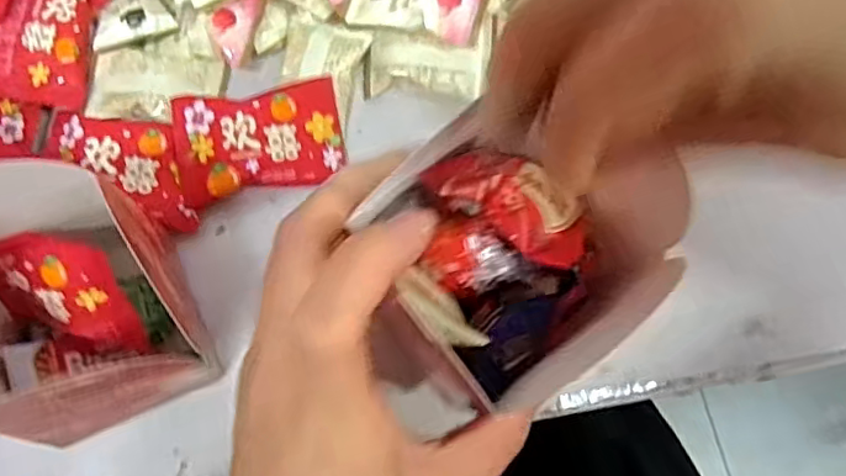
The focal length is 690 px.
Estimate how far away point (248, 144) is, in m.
0.327
